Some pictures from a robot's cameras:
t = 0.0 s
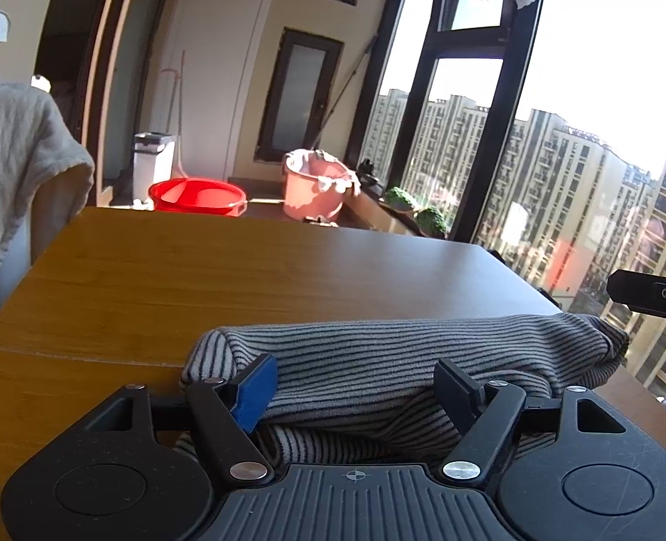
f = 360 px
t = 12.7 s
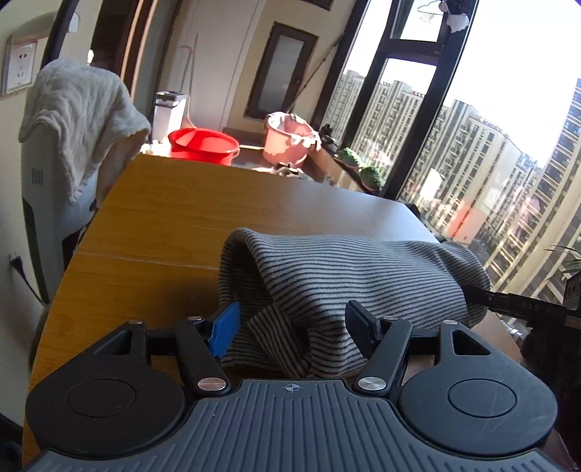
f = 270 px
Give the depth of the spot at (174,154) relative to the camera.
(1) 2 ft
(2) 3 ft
2
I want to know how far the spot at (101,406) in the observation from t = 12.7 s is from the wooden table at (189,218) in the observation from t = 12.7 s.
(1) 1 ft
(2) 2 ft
1
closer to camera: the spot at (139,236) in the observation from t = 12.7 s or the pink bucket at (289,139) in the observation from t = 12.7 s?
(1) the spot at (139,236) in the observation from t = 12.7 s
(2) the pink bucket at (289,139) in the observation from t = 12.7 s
1
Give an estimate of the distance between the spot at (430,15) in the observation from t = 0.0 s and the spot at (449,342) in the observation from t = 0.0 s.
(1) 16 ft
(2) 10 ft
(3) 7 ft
3
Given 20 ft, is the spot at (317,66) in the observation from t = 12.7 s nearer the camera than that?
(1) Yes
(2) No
1
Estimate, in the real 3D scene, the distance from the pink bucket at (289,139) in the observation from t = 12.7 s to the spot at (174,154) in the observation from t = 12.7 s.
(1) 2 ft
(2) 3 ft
2
